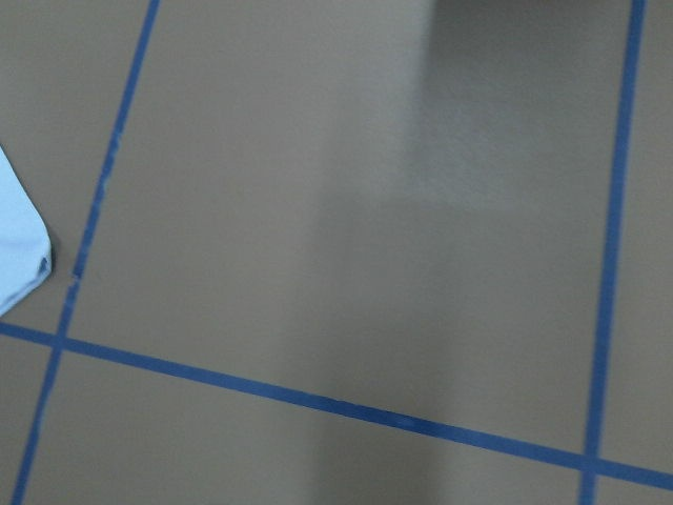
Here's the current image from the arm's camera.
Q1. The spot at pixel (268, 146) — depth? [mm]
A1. 398mm.

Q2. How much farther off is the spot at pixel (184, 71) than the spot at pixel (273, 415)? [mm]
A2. 69mm.

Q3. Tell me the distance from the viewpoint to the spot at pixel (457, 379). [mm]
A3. 340mm.

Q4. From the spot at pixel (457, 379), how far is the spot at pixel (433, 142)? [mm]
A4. 178mm.

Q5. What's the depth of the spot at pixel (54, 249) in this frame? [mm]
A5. 411mm.

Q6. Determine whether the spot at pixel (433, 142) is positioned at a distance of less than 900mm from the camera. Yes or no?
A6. Yes.

